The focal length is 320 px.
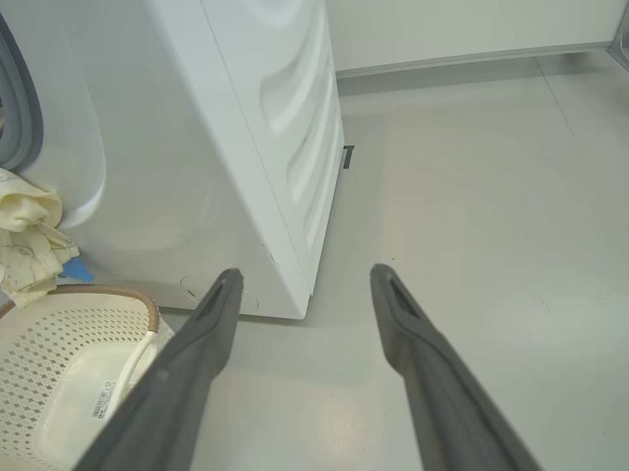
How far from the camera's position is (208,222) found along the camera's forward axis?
0.296 metres

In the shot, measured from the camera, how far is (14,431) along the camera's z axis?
1.334 feet

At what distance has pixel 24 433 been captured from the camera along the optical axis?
0.411 meters

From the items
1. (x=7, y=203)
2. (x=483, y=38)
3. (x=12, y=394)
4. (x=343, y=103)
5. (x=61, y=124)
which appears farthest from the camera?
(x=343, y=103)

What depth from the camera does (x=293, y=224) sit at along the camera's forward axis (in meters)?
0.383

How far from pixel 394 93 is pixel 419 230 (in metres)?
0.429

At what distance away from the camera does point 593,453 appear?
1.037ft

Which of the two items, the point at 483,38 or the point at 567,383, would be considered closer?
the point at 567,383

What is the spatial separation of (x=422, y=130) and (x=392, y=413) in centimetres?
54.7

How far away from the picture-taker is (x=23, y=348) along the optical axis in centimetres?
43.8

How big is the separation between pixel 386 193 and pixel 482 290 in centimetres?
23.4

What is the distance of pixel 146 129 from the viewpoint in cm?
22.1

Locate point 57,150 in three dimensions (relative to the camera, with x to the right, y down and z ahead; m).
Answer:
(-0.237, -0.079, 0.286)

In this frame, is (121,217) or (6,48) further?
(121,217)

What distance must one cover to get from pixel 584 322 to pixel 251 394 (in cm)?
42.7

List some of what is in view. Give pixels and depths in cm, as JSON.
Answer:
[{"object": "basket", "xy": [53, 326], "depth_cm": 46.0}, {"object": "clothes", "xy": [13, 215], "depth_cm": 30.3}]

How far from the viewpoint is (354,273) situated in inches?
19.72

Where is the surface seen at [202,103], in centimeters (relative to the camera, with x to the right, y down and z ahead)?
(-7.3, -8.7, 20.6)
